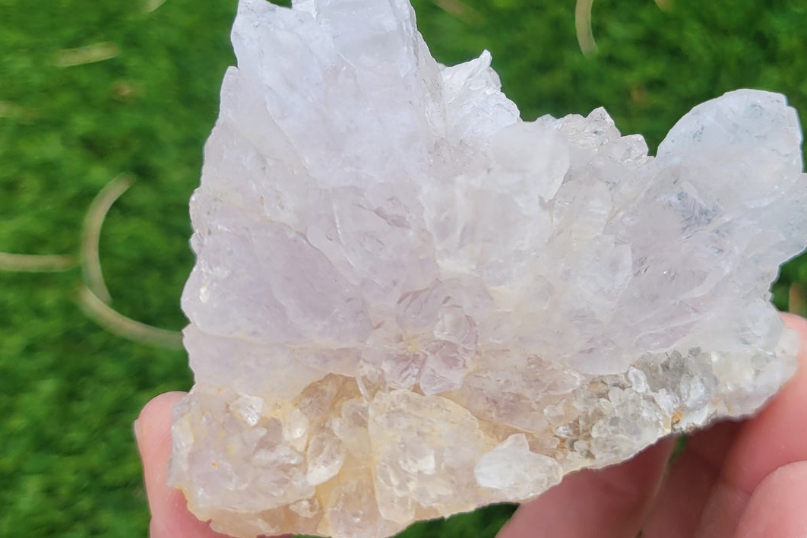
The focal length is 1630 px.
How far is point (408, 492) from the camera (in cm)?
24.9
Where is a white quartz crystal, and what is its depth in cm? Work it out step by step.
Pixel: (458, 275)
Opposite edges: (186, 296), (805, 243)
Apparent size = √((805 − 186)² + (296 − 243)²) = 621 px
True size ≈ 9.6 cm
Distance = focal length × true size / apparent size = 1630 × 9.6 / 621 = 25.2 cm
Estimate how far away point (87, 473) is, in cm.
36.7
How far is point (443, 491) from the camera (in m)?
0.250
